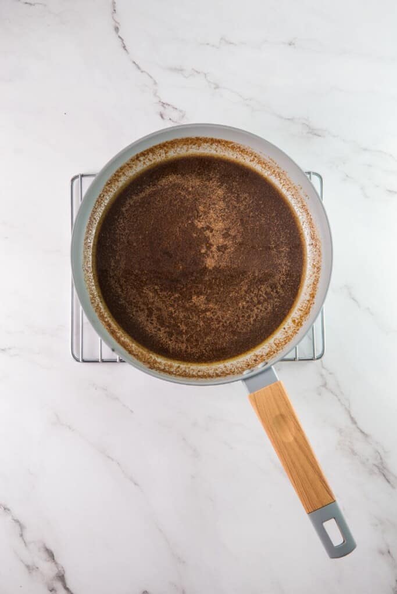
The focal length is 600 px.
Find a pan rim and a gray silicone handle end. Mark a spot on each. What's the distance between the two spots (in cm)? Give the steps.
Pan rim: at (94, 198), depth ~ 57.8 cm
Gray silicone handle end: at (341, 525), depth ~ 54.6 cm
Offset across the image ~ 37.9 cm
Depth offset = 57.8 - 54.6 = 3.2 cm
Straight-line distance = sqrt(offset across the image**2 + depth offset**2) = sqrt(37.9**2 + 3.2**2) = 38.0 cm
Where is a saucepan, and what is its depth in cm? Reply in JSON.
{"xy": [268, 350], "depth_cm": 59.8}
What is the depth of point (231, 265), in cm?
59.0
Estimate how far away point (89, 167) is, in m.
0.664
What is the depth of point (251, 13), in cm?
66.8
